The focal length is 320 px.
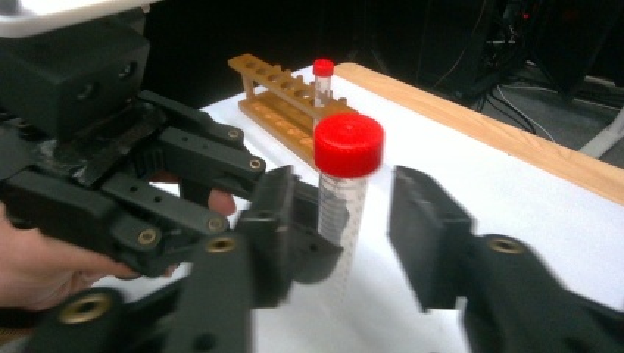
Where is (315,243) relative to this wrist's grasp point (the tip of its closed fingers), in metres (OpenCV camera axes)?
(-0.007, 0.018, 0.005)

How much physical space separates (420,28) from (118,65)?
1.560 m

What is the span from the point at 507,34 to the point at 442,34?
48.6 cm

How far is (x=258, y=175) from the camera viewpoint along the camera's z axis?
14.5 cm

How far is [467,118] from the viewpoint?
499 mm

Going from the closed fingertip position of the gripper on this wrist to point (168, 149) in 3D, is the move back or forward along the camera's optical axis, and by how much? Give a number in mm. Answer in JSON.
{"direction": "forward", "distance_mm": 34}

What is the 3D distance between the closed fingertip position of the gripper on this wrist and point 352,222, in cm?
1.2

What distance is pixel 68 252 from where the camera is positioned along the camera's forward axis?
123mm

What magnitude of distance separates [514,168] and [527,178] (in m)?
0.020

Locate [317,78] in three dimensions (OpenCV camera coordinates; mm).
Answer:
(6, -100, 330)

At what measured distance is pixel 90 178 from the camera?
0.381 ft

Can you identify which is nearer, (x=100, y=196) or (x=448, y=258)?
(x=448, y=258)

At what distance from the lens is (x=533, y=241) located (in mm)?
302

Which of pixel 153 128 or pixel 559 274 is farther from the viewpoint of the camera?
pixel 559 274

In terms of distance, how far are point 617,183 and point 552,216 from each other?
0.438ft

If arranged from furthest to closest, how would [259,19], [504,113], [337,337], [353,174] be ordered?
[504,113] → [259,19] → [337,337] → [353,174]

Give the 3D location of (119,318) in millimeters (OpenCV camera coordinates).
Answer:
(-34, 26, 57)

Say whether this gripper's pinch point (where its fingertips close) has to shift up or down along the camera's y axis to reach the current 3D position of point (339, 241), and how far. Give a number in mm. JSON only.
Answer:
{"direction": "down", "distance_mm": 18}

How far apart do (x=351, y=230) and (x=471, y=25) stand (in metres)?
1.490

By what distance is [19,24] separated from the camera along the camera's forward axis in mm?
91

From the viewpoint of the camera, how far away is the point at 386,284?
28.0 centimetres

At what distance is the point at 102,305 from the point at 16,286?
11.7 centimetres

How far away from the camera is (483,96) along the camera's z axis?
166.6 centimetres

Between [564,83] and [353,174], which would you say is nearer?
[353,174]

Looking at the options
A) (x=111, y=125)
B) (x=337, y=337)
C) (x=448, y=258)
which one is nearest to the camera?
(x=448, y=258)

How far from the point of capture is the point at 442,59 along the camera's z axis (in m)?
1.454

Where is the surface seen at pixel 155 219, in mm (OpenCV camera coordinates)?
(-55, 16, 113)
